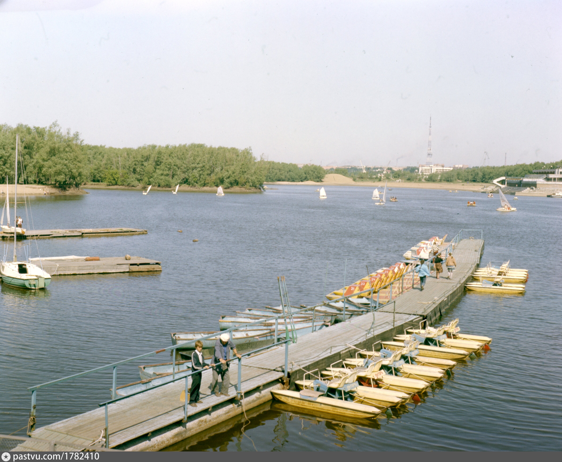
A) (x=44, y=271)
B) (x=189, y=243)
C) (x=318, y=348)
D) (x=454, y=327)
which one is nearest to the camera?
(x=318, y=348)

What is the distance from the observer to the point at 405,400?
56.2ft

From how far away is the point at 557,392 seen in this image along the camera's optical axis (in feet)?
62.0

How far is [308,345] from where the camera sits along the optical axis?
67.3 feet

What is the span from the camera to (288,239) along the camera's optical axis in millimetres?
65188

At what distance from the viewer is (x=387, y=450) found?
46.9 feet

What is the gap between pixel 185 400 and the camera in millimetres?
13836

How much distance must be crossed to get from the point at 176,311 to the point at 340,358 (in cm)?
1269

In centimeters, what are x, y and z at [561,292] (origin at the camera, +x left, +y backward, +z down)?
(-1997, -3728, 440)

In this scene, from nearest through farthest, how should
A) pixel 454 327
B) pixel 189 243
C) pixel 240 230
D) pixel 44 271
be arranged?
pixel 454 327
pixel 44 271
pixel 189 243
pixel 240 230

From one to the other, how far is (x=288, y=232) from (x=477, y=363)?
52429mm

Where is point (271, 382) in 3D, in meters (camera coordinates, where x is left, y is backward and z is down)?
(0.32, -17.00, 4.93)

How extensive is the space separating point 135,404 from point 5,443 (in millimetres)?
4703

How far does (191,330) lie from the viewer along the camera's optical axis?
2594 centimetres

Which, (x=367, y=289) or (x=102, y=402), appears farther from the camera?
(x=367, y=289)

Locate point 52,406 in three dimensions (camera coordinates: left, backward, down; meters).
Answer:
(7.23, -16.55, 5.55)

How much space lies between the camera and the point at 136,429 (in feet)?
42.3

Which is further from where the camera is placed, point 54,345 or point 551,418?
point 54,345

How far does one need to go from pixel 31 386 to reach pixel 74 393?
5.43 feet

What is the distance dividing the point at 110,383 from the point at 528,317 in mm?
23310

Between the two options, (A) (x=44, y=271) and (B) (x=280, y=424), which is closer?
(B) (x=280, y=424)

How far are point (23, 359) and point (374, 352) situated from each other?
13.8 metres

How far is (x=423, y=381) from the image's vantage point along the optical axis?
18.2 metres
